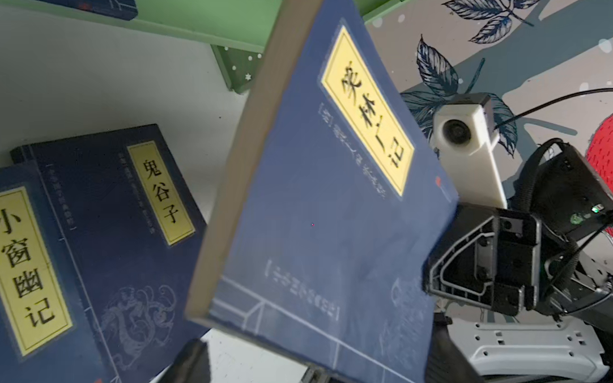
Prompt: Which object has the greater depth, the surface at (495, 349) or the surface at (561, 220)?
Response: The surface at (495, 349)

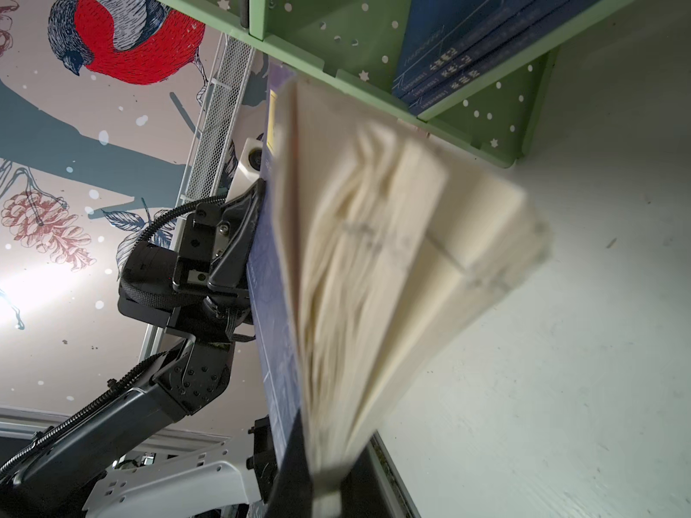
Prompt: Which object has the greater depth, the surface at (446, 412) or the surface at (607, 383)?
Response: The surface at (446, 412)

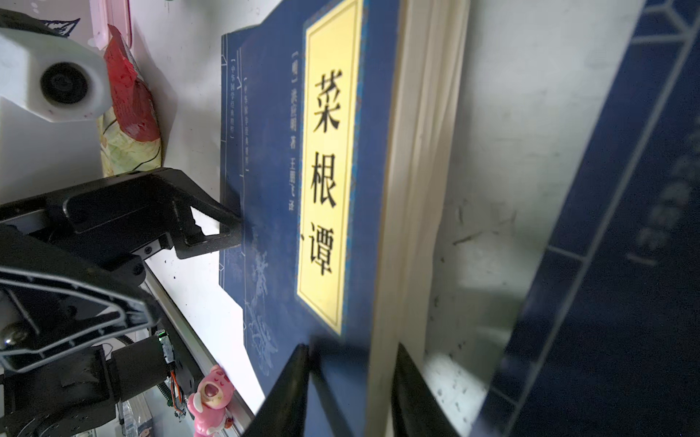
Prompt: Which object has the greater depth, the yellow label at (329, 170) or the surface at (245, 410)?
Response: The surface at (245, 410)

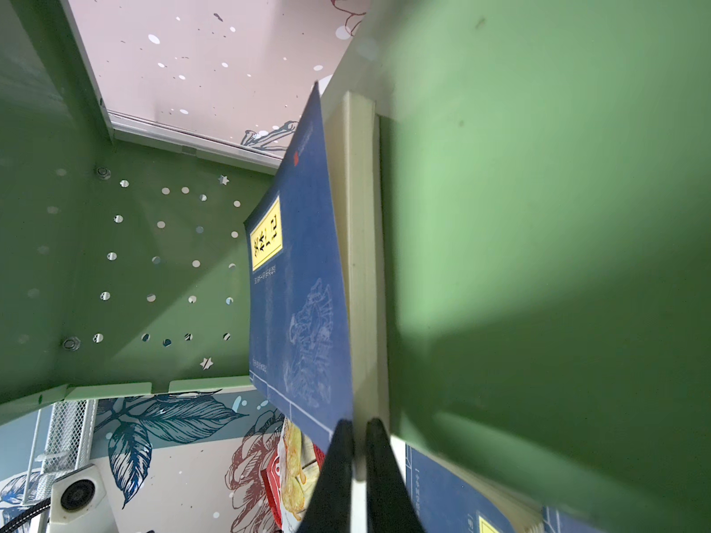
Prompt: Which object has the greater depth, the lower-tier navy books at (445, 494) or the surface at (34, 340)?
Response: The lower-tier navy books at (445, 494)

